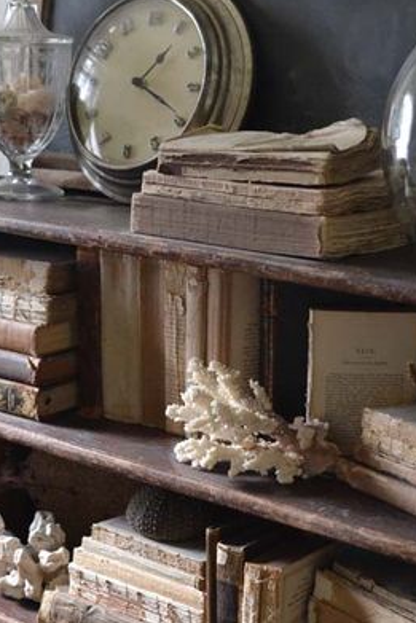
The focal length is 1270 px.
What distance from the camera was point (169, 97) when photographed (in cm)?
182

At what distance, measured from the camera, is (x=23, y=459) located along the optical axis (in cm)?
205

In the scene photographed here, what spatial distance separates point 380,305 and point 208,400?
0.24 m

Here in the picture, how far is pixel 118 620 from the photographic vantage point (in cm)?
170

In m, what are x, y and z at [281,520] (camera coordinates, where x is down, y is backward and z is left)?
(0.24, -1.47, -0.09)

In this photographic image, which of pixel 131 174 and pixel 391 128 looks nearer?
pixel 391 128

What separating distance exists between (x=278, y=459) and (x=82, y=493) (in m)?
0.57

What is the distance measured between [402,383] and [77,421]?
0.49 m

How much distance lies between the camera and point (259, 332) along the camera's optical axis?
1641mm

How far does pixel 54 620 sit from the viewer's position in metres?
1.75

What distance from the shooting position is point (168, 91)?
71.6 inches

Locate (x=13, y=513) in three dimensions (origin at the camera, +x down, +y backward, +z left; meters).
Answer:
(0.33, -2.08, 0.32)

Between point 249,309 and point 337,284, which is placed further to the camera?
point 249,309

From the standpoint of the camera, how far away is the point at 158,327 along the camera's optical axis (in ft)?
5.59

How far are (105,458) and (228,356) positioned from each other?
20 centimetres

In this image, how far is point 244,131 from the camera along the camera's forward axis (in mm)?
1685

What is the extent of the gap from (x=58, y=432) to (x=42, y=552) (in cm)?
25

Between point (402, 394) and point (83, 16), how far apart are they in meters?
0.85

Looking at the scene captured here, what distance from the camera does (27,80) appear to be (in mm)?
1843

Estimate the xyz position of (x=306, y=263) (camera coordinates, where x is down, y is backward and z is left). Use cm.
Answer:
(-5, -143, -11)

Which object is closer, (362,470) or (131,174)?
(362,470)
